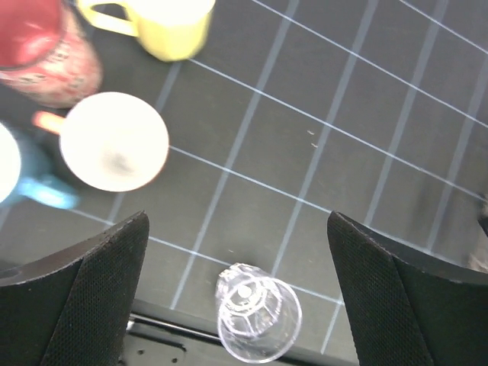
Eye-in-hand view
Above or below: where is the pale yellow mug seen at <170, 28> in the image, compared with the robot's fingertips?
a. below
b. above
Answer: b. above
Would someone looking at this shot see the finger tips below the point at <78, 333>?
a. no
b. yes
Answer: a. no
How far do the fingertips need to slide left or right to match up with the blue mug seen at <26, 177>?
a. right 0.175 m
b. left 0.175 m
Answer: b. left 0.175 m
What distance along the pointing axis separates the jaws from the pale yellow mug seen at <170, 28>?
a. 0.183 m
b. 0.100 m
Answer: a. 0.183 m
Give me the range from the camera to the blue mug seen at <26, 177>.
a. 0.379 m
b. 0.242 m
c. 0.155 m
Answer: b. 0.242 m
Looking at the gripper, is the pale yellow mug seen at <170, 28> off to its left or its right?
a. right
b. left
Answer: b. left
